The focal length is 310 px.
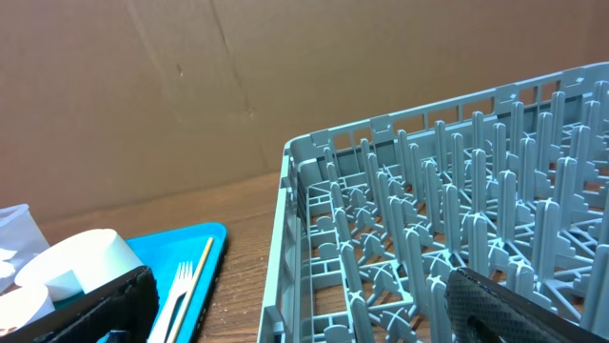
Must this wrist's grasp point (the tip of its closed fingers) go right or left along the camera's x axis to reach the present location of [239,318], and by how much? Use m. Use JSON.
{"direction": "left", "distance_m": 0.067}

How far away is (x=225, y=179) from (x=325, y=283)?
1.291 feet

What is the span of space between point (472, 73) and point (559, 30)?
14.5cm

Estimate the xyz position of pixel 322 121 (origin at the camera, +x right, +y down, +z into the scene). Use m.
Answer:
(0.040, -0.095, 0.601)

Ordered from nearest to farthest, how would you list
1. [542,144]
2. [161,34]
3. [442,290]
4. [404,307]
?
[442,290], [404,307], [542,144], [161,34]

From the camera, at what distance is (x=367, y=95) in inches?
22.70

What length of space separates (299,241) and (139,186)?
512 millimetres

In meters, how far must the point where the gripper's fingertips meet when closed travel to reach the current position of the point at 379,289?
0.237

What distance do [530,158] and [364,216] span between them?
193mm

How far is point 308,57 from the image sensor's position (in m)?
0.550

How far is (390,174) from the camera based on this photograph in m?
0.476

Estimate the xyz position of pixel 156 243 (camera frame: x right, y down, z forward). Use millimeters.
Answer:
(-241, 121, 511)

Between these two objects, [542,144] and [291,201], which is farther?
[542,144]

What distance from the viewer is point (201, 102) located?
1.950ft

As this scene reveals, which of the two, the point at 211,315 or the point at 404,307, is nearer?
the point at 404,307

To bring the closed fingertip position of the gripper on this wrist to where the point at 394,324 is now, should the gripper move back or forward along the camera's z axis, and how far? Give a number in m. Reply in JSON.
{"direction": "forward", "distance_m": 0.158}

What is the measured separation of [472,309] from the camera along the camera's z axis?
0.081 meters

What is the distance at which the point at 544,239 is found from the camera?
24.2 cm

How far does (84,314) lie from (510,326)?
3.62 inches

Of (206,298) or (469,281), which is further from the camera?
(206,298)

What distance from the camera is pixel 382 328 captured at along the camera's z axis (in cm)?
27.1

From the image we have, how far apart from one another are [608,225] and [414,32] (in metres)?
0.396

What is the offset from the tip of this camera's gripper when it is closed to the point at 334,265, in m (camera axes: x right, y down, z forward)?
(0.038, 0.075, 0.261)

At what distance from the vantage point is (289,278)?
0.245 meters

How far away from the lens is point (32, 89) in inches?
23.46

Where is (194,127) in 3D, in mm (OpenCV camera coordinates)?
(-214, -86, 617)

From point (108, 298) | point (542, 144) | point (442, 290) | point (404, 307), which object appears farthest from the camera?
point (542, 144)
